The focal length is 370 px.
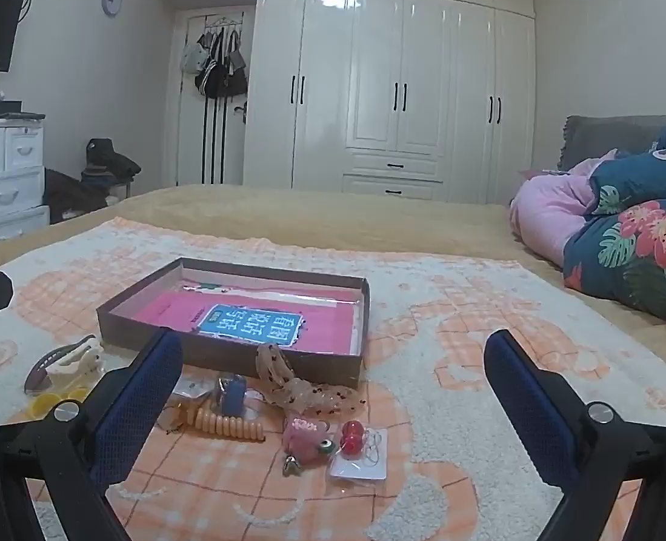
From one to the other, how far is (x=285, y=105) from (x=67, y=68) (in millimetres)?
1677

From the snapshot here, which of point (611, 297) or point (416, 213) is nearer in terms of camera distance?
point (611, 297)

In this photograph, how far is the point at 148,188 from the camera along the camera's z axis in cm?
310.6

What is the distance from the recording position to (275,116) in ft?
8.836

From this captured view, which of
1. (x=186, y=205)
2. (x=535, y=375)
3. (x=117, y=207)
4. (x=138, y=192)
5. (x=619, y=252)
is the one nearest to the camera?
(x=535, y=375)

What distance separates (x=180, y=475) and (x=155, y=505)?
0.110ft

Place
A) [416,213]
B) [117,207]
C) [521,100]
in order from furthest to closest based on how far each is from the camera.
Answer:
[521,100] > [416,213] > [117,207]

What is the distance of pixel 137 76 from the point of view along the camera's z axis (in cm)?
251.0

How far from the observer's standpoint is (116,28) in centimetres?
201.3

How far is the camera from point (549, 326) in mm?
481

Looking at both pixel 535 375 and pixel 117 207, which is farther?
pixel 117 207

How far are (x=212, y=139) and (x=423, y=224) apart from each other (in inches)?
107.19

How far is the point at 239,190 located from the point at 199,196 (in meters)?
0.286

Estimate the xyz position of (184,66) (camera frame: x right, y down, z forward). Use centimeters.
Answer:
(-144.8, -193.0, 298.5)

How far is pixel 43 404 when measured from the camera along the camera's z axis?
23.1cm

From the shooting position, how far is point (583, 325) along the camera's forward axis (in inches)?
18.85

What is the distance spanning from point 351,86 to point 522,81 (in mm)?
1460

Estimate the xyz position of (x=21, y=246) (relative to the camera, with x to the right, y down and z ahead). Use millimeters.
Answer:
(-679, -29, 600)

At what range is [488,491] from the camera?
218 mm

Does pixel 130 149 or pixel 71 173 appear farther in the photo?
pixel 130 149

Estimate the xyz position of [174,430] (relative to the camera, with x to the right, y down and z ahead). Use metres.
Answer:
(-0.127, 0.134, 0.265)

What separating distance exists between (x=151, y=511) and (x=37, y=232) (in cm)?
86.0

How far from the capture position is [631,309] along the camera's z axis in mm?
543
